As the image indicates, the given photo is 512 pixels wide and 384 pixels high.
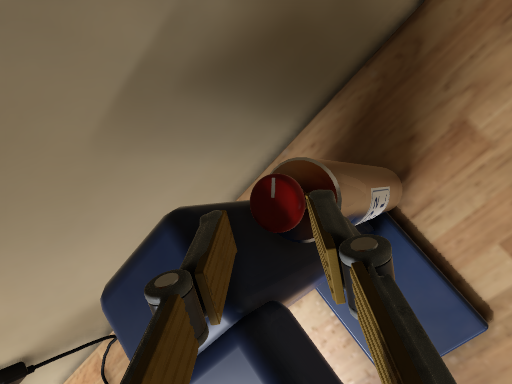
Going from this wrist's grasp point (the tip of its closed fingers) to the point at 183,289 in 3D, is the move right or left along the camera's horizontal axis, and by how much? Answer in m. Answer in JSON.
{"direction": "left", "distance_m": 0.031}

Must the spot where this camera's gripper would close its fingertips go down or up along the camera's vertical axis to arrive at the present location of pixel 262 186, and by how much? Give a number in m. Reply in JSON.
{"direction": "up", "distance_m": 0.025}

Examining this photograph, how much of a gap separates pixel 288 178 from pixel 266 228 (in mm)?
31

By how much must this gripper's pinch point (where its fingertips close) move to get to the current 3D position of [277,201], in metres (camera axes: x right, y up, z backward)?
(0.005, 0.016, -0.036)

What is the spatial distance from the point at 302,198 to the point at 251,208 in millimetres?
32

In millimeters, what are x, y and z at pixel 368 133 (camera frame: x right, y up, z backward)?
(143, 74, -470)

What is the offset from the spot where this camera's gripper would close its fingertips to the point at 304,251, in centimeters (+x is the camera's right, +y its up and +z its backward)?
(2.9, -2.2, -9.9)

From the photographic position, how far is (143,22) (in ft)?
0.745

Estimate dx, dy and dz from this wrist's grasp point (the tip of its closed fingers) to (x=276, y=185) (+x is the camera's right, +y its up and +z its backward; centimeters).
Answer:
(0.5, 2.5, -3.6)

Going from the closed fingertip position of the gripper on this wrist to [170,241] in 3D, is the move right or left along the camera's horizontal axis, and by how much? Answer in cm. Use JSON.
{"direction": "left", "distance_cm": 5.3}

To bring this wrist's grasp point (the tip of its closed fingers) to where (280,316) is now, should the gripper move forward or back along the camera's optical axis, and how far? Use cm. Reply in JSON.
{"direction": "forward", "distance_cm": 2.5}

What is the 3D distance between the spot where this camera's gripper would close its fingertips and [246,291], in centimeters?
3.9

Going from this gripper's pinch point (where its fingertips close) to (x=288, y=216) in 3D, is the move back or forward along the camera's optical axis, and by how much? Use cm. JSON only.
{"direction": "forward", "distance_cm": 3.3}

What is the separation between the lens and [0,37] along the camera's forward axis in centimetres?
18.4

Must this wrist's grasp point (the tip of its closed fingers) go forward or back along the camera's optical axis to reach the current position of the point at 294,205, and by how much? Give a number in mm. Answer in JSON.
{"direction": "forward", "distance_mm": 31}

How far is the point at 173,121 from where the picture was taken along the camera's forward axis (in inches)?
12.73

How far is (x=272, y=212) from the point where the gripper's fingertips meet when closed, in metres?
0.039

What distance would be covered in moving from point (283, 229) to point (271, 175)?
0.102 feet

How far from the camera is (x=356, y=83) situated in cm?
47.6

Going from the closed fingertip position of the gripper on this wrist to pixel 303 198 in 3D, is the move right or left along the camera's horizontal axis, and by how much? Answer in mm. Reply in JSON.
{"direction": "right", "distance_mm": 19}
